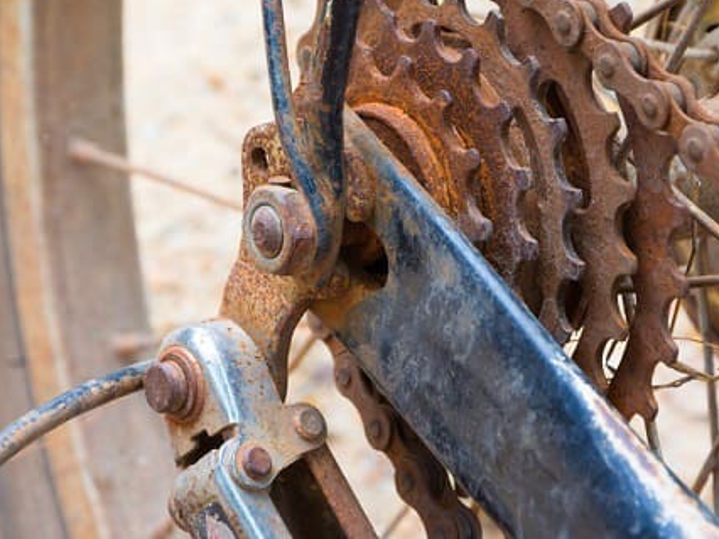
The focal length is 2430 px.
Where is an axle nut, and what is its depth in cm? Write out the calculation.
Pixel: (279, 230)
Endpoints: (267, 186), (289, 274)
Size in the image = √((289 - 267)² + (274 - 186)²) = 91 px
Physical size ≈ 1.9 cm
Distance = focal length × physical size / size in the image = 2430 × 1.9 / 91 = 50.7 cm
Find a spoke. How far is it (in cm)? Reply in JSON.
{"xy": [711, 401], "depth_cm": 61.4}
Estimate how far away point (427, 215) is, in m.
0.516
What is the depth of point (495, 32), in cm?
53.5
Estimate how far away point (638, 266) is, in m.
0.525
